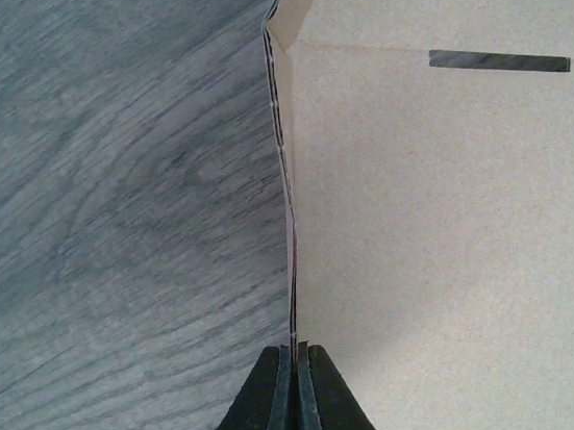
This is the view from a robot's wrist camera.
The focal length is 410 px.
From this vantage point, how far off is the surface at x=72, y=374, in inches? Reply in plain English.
Measured from the camera, the surface at x=72, y=374 is 7.8 in away.
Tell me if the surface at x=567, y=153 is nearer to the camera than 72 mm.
Nope
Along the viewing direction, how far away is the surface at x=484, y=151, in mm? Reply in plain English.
The surface at x=484, y=151 has a depth from the camera of 161 mm.
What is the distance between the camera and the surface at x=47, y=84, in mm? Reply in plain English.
The z-distance from the camera to the surface at x=47, y=84 is 190 mm.
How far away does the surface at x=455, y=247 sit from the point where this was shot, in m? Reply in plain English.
The camera is separated from the surface at x=455, y=247 by 0.166 m.
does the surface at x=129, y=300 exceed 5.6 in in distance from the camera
Yep
